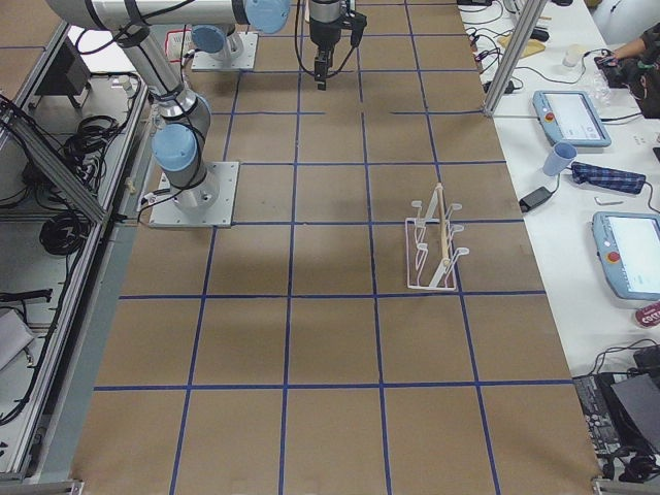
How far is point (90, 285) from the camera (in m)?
1.94
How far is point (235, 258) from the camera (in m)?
1.12
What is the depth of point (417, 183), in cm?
125.5
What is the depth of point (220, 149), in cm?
133.4
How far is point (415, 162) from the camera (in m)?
1.30
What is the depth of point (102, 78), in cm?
249.0
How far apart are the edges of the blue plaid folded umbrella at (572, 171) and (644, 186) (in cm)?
23.8
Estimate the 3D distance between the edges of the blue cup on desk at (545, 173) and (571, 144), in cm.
13.0
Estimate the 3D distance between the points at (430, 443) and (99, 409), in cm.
79.2
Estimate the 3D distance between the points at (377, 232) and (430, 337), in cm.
34.4
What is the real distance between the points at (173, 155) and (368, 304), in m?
0.66
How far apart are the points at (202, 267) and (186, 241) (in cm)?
10.6
